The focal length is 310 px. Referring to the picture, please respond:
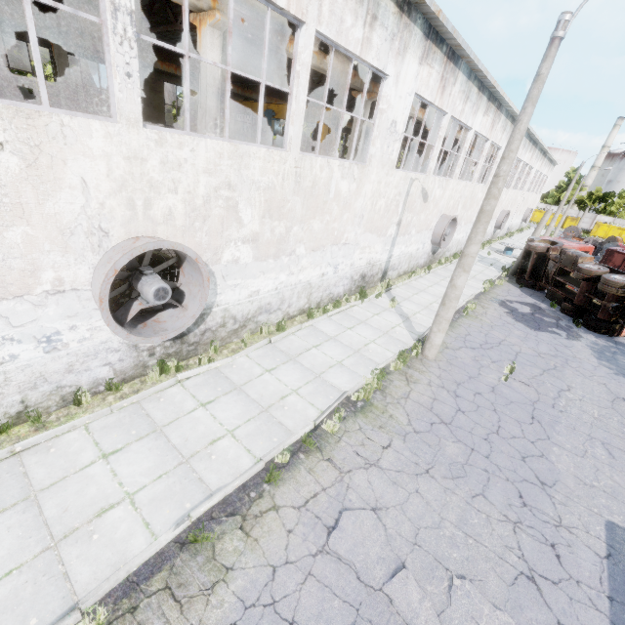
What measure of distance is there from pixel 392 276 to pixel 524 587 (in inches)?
539

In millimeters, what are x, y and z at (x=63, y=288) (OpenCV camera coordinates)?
(-4458, -429, 5605)

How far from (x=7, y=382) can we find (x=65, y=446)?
1.53m

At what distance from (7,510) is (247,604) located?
3.89 metres

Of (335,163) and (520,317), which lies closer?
(335,163)

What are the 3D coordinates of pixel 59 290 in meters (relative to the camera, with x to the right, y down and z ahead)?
(-4.51, -0.39, 5.56)

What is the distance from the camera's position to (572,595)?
196 inches

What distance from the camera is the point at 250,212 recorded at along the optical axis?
26.4ft

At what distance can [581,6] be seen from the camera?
21.5 feet

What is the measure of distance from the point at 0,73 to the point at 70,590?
86480mm

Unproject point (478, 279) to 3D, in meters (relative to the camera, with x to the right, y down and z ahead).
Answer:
(10.65, -2.11, 20.11)

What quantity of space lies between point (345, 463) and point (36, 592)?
4.83 m

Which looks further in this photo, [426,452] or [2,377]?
[426,452]

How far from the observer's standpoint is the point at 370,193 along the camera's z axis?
12.0 m

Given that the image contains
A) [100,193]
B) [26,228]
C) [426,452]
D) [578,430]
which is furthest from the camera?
[578,430]

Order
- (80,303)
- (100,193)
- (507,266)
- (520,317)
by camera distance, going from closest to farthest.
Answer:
(100,193) → (80,303) → (520,317) → (507,266)

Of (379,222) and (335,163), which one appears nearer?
(335,163)

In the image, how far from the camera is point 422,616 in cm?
439

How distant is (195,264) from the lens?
6.79 meters

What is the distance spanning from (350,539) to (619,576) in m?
4.71

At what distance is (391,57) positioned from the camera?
9.66m

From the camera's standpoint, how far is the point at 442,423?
7.93 m

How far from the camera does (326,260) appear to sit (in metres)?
11.6
